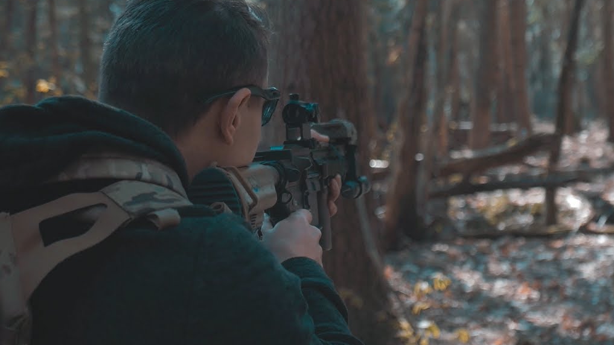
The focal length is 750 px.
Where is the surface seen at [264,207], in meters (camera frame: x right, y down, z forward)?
(-0.11, 0.09, 1.95)

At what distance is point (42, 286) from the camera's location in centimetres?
132

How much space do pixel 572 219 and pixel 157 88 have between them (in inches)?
441

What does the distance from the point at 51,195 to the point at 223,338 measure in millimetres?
404

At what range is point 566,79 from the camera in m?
10.6

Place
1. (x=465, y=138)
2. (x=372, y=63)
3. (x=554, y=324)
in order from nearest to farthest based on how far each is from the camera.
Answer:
1. (x=554, y=324)
2. (x=465, y=138)
3. (x=372, y=63)

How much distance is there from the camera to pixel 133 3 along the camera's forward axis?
1694mm

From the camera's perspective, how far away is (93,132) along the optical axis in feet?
4.39

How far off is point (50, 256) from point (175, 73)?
501mm

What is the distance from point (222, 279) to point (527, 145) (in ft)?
38.9

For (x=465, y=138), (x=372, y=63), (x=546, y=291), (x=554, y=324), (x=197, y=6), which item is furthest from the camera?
(x=372, y=63)

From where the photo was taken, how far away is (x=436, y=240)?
11.0m

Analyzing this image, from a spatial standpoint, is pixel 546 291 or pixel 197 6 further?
pixel 546 291

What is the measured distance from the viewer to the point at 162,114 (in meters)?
1.63

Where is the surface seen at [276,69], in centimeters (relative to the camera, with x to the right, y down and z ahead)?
(-22, -75, 541)

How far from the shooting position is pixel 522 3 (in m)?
21.5

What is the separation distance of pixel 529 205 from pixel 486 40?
752 centimetres

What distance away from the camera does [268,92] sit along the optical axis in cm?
178

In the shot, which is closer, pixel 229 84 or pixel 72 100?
pixel 72 100

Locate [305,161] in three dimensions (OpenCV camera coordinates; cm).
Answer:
(0, -4, 254)

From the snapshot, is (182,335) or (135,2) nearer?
(182,335)

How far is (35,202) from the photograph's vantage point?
1343 mm

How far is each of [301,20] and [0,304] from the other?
432 cm
